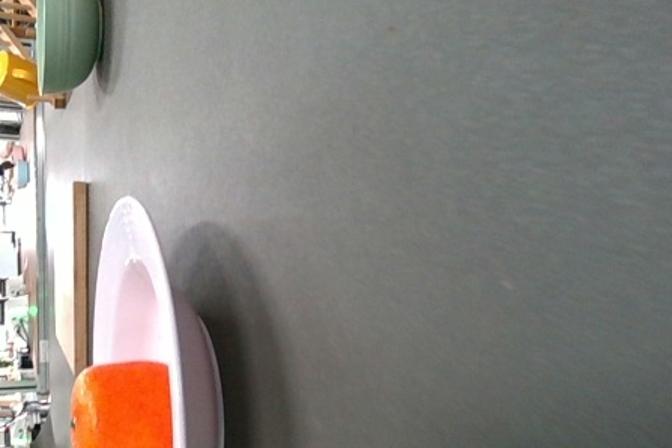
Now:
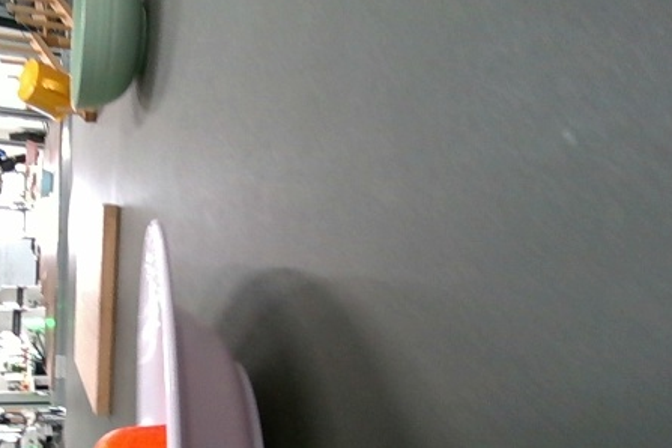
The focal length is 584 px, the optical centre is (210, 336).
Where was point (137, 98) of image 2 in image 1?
[98, 83]
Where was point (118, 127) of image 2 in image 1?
[83, 111]
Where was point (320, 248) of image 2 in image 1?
[221, 185]
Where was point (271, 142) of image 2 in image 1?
[190, 109]
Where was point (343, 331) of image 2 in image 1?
[234, 242]
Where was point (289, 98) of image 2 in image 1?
[199, 74]
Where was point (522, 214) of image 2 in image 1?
[314, 139]
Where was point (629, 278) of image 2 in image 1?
[354, 168]
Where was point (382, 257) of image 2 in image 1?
[253, 183]
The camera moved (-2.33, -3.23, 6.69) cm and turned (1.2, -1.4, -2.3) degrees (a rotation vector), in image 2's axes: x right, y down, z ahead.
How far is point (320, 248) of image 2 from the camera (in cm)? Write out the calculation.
In image 1: (221, 185)
Lens distortion: small
Without the rotation = (221, 185) rotated by (-1.2, 1.4, 2.3) degrees = (241, 199)
Shift in x = 241 - 320 = -79 px
Pixels from centre = 241 - 210 = 31 px
Depth = (focal length * move right - pixels from centre * move ahead) / shift = (584 * (-2.33) - 31 * 6.69) / (-79) = (-1360.72 - 207.39) / (-79) = -1568.11 / (-79) = 19.8 cm
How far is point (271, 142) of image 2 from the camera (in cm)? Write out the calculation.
In image 1: (190, 109)
Lens distortion: small
Without the rotation = (190, 109) rotated by (-1.2, 1.4, 2.3) degrees = (213, 123)
Shift in x = 213 - 271 = -58 px
Pixels from centre = 213 - 210 = 3 px
Depth = (focal length * move right - pixels from centre * move ahead) / shift = (584 * (-2.33) - 3 * 6.69) / (-58) = (-1360.72 - 20.07) / (-58) = -1380.79 / (-58) = 23.8 cm
